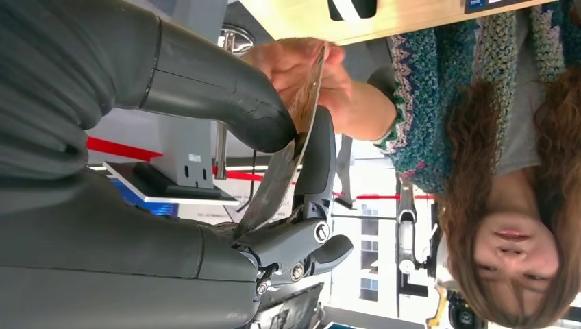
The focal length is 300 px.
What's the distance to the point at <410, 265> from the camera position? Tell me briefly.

The point at <410, 265> sits 1.77m from the camera.

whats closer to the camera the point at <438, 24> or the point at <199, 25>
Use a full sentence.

Between the point at <199, 25> and the point at <438, 24>, the nearer to the camera turns out to be the point at <438, 24>.

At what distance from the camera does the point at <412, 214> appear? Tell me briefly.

The depth of the point at <412, 214> is 1.85m.

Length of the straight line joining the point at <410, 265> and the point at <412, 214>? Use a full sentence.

The Euclidean distance from the point at <410, 265> to the point at <412, 214> measures 0.31m.

